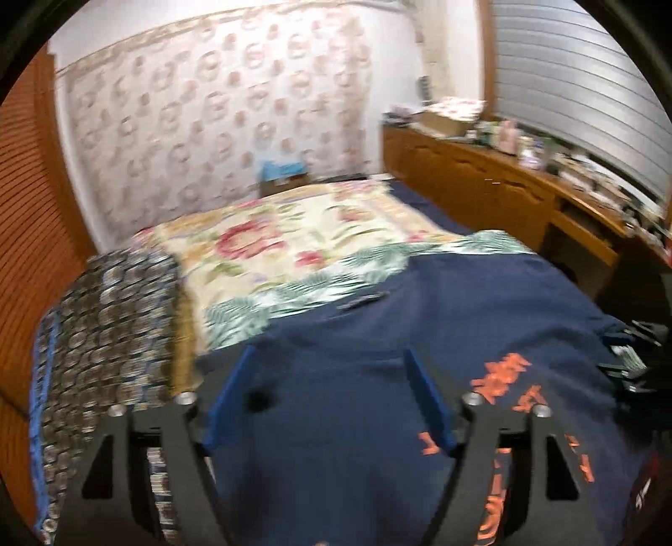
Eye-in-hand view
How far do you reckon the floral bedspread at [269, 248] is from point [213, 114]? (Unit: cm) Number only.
126.0
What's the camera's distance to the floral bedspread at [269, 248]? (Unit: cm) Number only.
88.0
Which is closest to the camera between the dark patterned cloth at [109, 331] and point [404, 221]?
dark patterned cloth at [109, 331]
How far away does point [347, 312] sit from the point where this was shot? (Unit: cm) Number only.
26.2
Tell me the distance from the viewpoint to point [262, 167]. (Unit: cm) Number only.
172.2
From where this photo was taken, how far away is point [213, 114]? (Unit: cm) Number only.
134.9
